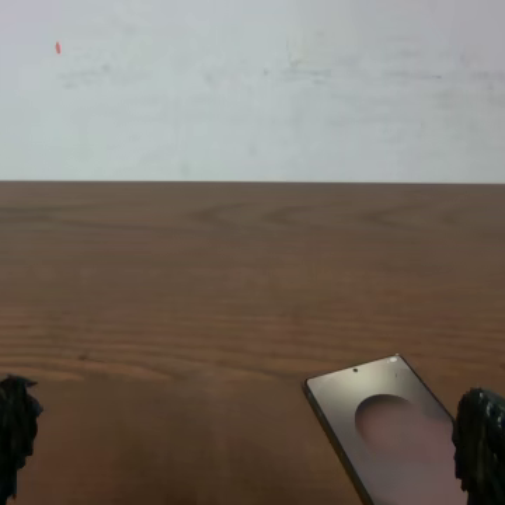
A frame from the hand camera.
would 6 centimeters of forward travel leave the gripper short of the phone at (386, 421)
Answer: Yes.
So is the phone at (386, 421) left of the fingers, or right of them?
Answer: Right.
